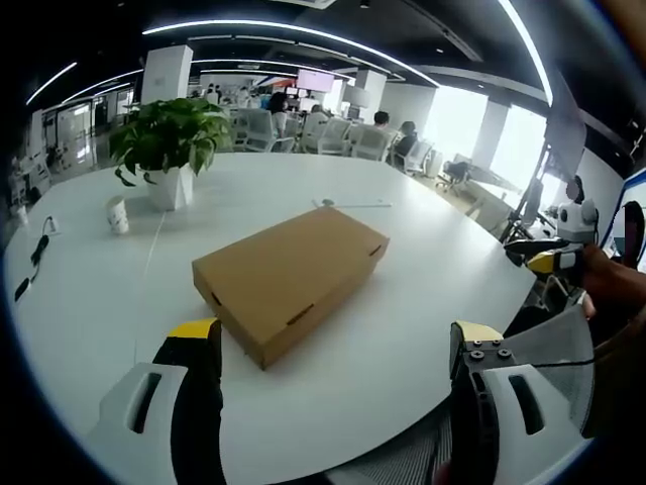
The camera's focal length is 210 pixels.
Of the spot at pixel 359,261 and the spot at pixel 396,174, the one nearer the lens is the spot at pixel 359,261.
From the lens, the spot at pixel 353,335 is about 307 millimetres away.
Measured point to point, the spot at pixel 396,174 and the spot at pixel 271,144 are 1684 millimetres apart.
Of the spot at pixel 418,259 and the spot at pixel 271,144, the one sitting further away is the spot at pixel 271,144.
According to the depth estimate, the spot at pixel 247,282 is 237 millimetres from the camera.
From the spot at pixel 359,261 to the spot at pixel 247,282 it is 162 millimetres.
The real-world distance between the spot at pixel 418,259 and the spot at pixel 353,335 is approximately 295 millimetres.
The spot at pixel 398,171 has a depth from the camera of 1249 millimetres.
